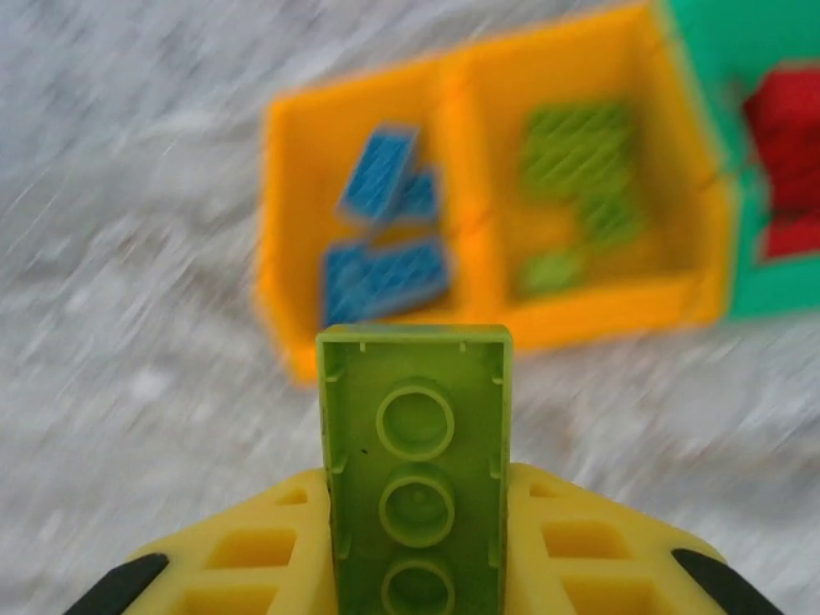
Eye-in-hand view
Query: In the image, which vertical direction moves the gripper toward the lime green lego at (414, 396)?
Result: up
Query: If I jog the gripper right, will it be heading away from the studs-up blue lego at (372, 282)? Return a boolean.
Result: true
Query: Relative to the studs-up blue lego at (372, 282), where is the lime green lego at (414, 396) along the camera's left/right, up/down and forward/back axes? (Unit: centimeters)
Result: right: 2.4, down: 2.9, back: 21.9
